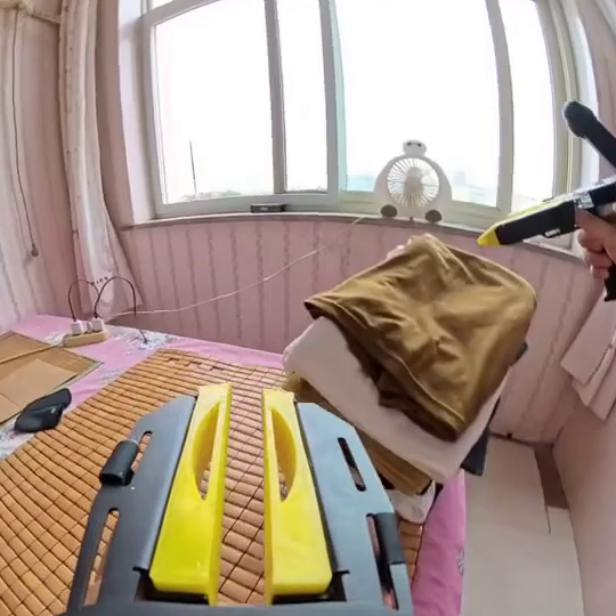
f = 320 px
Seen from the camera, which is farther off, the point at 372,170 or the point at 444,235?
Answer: point at 372,170
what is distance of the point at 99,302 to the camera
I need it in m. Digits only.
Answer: 1.48
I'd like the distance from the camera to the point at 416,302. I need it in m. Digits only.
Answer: 0.42
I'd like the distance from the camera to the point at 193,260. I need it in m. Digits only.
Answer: 1.53
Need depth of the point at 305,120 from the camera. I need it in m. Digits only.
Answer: 1.35
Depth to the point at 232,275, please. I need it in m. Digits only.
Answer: 1.49
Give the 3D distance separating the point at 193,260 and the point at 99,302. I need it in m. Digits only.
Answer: 0.56
